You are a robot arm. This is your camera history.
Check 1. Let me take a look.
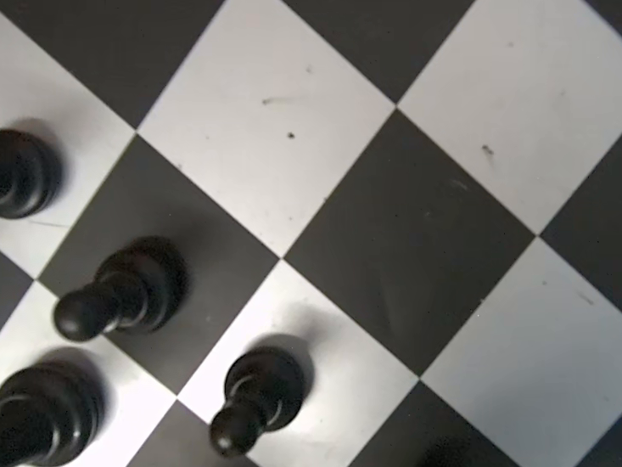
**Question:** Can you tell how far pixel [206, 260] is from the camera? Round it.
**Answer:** I'd say 12 cm.

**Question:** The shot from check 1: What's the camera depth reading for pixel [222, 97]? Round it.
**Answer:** Its depth is about 12 cm.

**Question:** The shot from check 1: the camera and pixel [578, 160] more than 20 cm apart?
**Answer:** no

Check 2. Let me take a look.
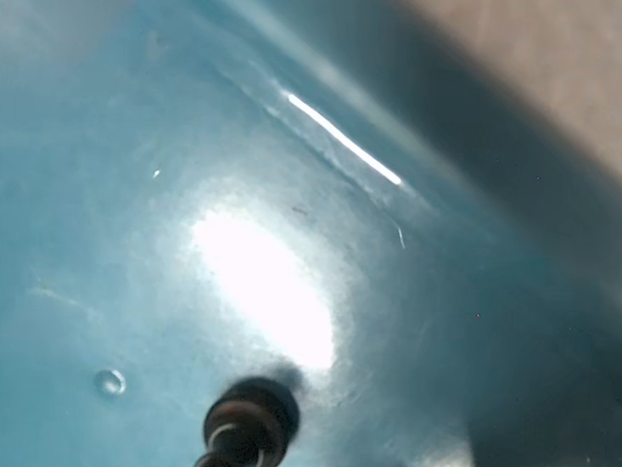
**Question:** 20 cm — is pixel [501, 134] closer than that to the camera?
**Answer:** yes

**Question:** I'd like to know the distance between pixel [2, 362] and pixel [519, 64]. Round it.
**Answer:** Best guess: 11 cm.

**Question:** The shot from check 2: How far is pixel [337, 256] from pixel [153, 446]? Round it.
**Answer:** It comes to 5 cm.

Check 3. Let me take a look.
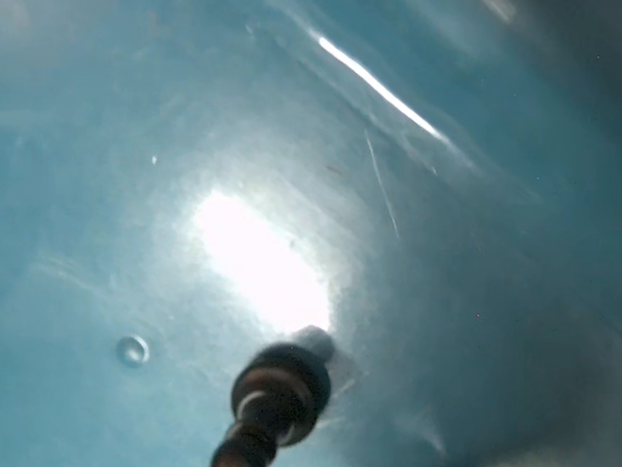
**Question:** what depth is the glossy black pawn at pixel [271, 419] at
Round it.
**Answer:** Approximately 9 cm.

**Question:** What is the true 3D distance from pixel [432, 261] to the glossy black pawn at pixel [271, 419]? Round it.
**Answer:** The distance is about 4 cm.

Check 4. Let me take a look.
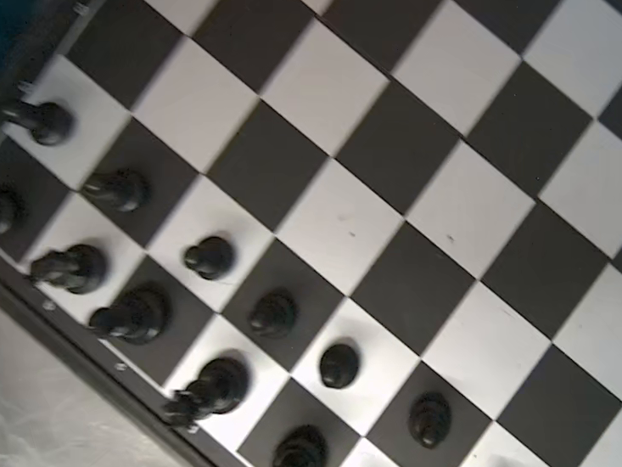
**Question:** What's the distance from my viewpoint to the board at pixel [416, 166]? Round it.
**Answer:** The camera is 22 cm from the board at pixel [416, 166].

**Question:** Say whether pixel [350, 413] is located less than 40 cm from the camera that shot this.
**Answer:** yes

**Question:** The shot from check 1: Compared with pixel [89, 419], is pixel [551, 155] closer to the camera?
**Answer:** yes

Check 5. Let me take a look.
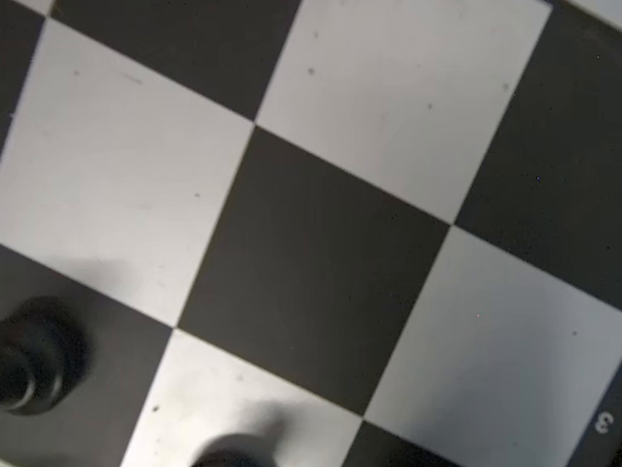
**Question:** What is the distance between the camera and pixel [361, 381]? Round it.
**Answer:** Roughly 10 cm.

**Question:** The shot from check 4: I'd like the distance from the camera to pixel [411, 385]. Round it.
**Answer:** About 21 cm.

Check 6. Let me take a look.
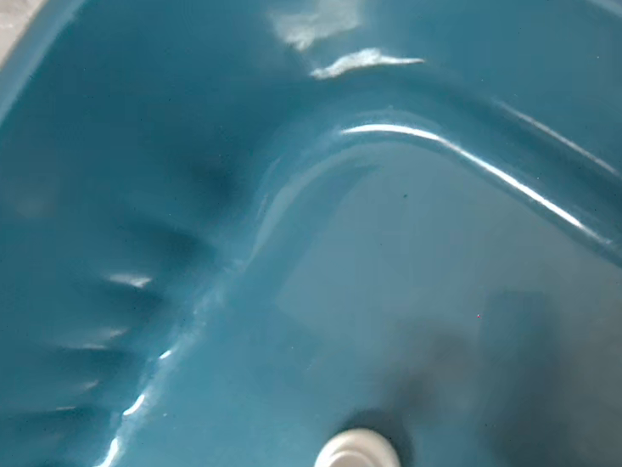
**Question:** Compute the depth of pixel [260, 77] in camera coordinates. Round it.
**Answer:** 12 cm or so.

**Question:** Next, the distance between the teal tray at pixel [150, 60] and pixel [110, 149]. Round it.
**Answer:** ~2 cm

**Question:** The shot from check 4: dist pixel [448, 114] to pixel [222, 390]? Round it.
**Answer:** I get 13 cm.

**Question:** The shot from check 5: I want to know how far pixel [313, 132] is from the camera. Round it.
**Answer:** It's 10 cm away.

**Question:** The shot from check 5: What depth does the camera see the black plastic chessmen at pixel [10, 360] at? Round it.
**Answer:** Around 10 cm.

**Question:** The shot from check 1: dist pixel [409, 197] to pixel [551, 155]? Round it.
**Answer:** roughly 3 cm

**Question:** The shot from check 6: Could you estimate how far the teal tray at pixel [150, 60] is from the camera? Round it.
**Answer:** 11 cm.

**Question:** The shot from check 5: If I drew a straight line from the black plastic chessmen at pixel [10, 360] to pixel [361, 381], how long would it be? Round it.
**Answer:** Straight line: 6 cm.

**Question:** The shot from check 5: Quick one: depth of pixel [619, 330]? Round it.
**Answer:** Maybe 9 cm.

